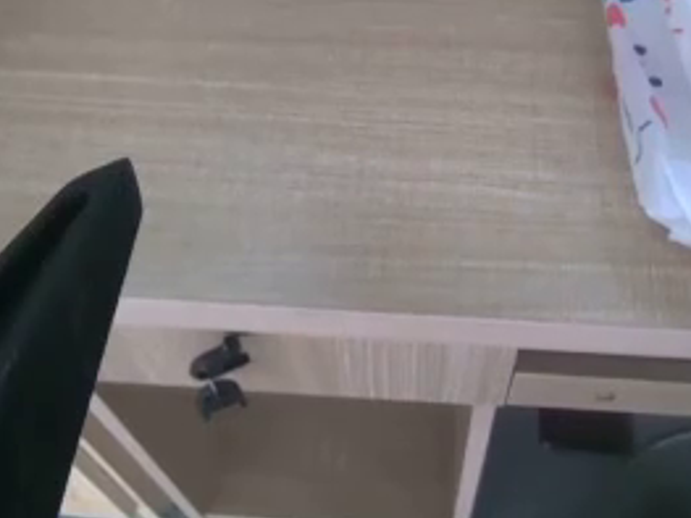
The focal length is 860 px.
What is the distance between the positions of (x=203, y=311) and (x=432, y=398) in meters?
0.163

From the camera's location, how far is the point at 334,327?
38.4cm

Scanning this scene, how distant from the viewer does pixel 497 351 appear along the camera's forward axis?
0.433 meters

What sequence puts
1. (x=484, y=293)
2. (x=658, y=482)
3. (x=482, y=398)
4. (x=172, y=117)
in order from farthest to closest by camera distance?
(x=658, y=482)
(x=482, y=398)
(x=172, y=117)
(x=484, y=293)

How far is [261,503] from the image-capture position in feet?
2.956

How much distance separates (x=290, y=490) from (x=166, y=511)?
162 millimetres

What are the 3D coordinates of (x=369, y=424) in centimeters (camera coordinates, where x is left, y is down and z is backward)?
(-2.4, 17.5, -93.3)

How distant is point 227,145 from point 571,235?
167 millimetres

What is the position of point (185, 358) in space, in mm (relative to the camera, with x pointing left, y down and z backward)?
(81, 50, -447)

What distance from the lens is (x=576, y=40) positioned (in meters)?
0.450

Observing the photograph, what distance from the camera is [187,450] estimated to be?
81.1cm

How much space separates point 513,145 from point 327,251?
0.105 m

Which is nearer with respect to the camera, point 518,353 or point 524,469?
point 518,353

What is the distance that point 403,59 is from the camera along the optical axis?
0.448 metres

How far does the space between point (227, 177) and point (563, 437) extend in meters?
0.733

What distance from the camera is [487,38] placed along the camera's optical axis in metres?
0.454

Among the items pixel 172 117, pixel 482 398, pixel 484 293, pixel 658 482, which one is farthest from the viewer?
pixel 658 482

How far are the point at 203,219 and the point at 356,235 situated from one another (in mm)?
70

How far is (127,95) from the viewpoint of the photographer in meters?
0.441

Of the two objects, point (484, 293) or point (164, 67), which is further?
point (164, 67)

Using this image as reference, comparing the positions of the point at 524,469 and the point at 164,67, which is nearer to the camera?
the point at 164,67

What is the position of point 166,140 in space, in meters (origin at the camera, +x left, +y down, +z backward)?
(0.087, -0.057, -0.426)

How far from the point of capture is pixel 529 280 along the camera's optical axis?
37.8cm
